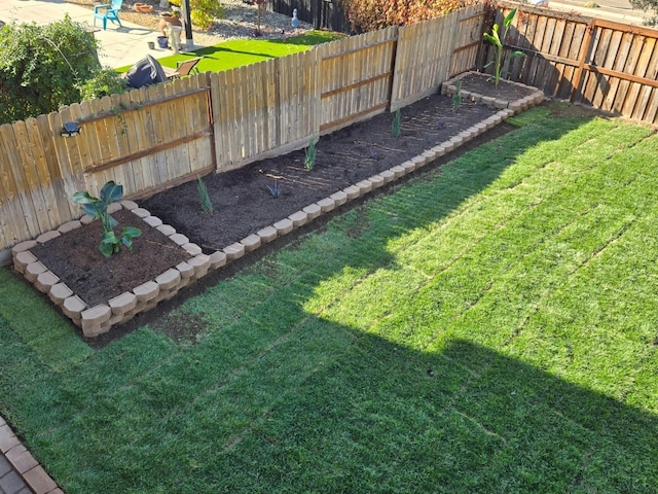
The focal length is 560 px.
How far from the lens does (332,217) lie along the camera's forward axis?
26.0 ft

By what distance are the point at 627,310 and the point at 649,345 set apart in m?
0.55

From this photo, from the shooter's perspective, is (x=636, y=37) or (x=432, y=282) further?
(x=636, y=37)

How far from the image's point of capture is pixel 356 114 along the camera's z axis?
10477mm

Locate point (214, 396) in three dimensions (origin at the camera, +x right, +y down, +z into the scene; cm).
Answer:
(-107, 139, 522)

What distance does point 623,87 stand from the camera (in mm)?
11117

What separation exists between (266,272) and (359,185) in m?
2.34

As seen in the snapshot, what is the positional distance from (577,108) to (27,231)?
10.4m

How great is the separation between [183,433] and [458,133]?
753 cm

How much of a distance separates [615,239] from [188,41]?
480 inches

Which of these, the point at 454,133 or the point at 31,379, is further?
the point at 454,133

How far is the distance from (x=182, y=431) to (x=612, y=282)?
522 centimetres

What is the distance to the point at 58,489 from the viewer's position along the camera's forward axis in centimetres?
439

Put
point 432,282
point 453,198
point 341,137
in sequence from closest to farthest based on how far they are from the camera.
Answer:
point 432,282 → point 453,198 → point 341,137

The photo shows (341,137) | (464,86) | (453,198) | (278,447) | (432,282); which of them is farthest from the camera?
(464,86)

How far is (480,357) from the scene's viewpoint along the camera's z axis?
5727mm

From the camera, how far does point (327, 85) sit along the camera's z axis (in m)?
9.54

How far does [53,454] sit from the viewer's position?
15.3ft

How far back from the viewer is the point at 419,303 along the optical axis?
21.0 feet

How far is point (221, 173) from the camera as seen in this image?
28.3 ft

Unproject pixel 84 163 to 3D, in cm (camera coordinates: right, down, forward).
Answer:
(-303, -104, 696)

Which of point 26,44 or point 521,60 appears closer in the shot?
point 26,44

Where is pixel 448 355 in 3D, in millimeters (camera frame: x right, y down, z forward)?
(1223, 1108, 5730)
